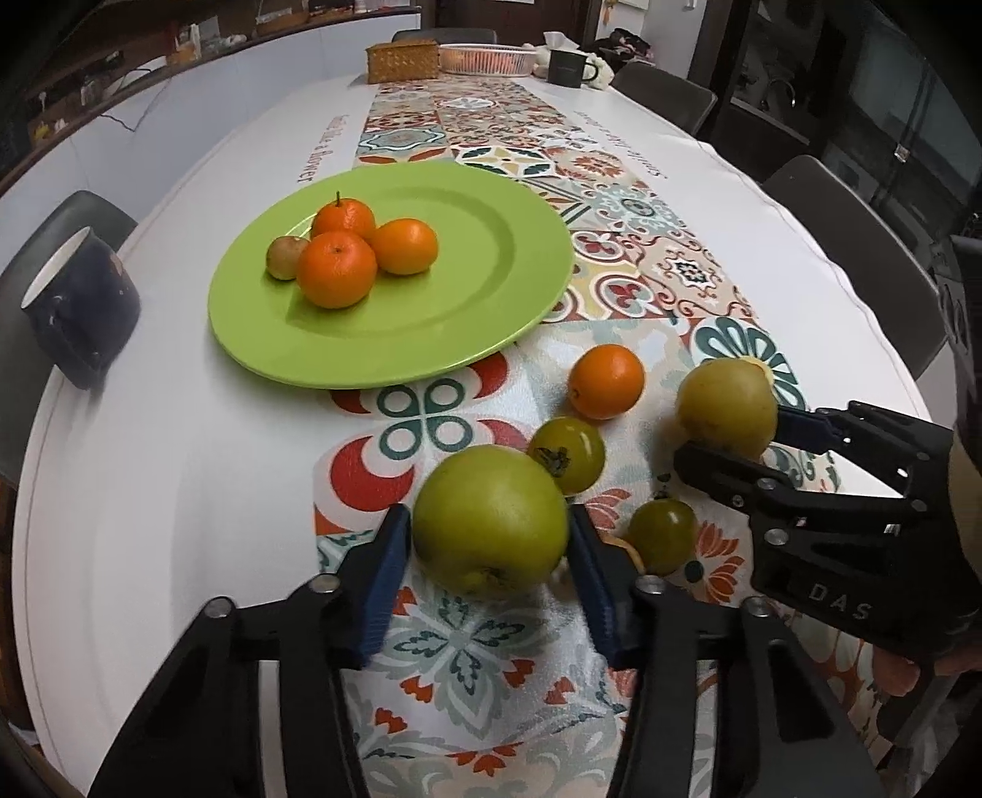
the orange at [608, 375] depth value: 147 mm
nearer item, the green plate vs the large green apple: The large green apple
object width the large green apple: 44 mm
